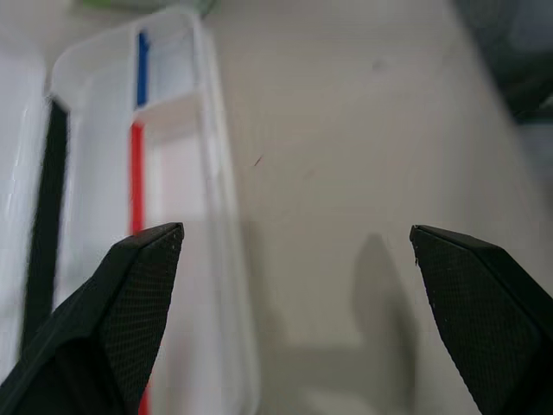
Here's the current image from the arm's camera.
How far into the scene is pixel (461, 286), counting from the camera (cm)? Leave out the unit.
7.7
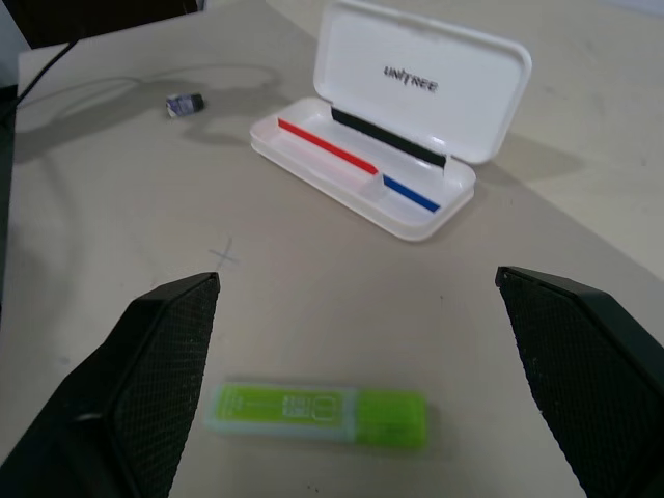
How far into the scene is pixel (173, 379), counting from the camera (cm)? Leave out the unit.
7.2
